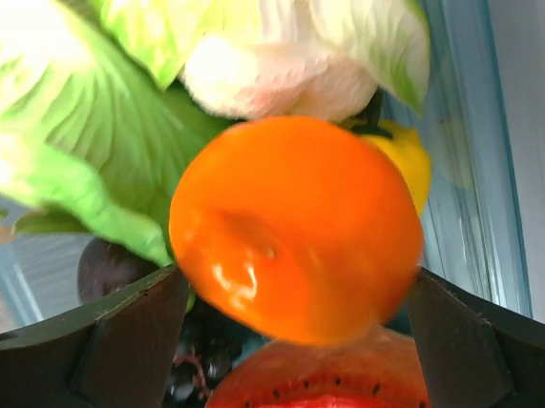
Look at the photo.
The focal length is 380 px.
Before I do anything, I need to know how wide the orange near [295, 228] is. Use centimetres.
8.4cm

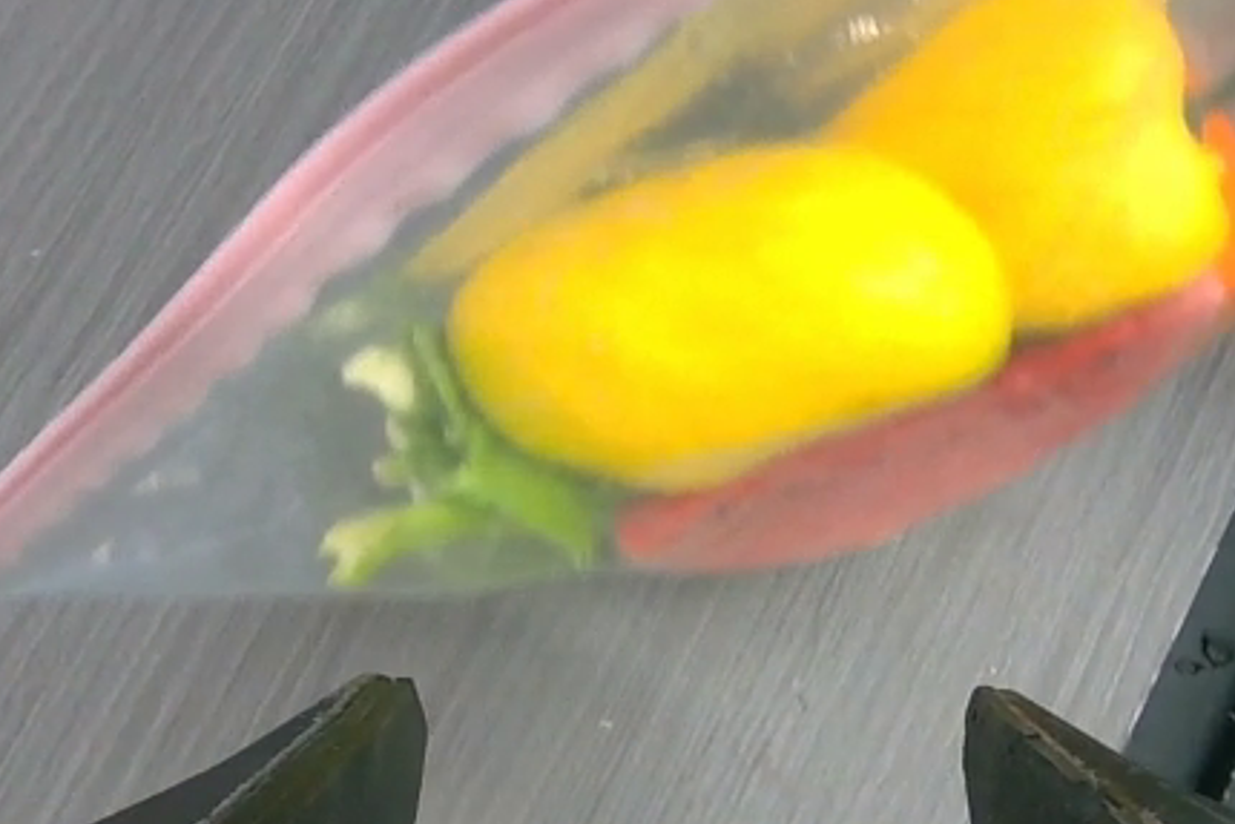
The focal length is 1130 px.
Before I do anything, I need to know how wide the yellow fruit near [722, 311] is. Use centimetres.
5.8cm

